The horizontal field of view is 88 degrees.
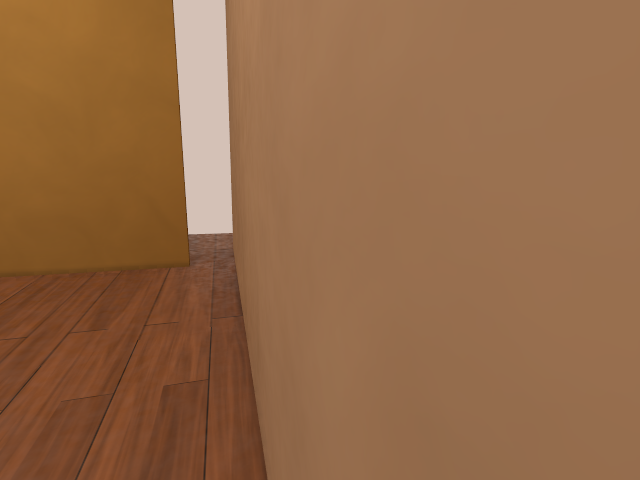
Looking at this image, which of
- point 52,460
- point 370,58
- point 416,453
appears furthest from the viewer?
point 52,460

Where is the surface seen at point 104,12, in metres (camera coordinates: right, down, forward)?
(-1.159, -1.224, 1.773)

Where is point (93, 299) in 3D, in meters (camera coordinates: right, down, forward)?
(-1.150, 0.302, 1.673)

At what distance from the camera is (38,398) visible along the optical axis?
39.09 inches

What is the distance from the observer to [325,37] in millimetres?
244

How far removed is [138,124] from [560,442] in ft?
7.52

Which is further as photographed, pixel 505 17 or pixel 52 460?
pixel 52 460

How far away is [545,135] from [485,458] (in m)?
0.10

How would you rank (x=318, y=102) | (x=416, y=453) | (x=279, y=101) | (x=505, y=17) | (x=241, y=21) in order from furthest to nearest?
1. (x=241, y=21)
2. (x=279, y=101)
3. (x=318, y=102)
4. (x=416, y=453)
5. (x=505, y=17)

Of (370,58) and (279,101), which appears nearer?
(370,58)

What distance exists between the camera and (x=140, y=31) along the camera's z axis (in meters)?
1.84

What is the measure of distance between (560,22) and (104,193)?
2.34 m

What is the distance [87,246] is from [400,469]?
2360 mm

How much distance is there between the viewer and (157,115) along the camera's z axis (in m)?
1.96

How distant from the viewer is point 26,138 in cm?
180.6

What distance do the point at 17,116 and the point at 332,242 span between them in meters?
2.33

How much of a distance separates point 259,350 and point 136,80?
1.82 metres

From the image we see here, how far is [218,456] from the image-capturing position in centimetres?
82.0

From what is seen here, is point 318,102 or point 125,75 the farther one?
point 125,75

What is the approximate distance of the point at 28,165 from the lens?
6.025 ft

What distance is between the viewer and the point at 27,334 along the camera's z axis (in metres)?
1.34

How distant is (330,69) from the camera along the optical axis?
9.28 inches

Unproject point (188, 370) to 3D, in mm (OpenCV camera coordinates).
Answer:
(-456, 453, 1144)
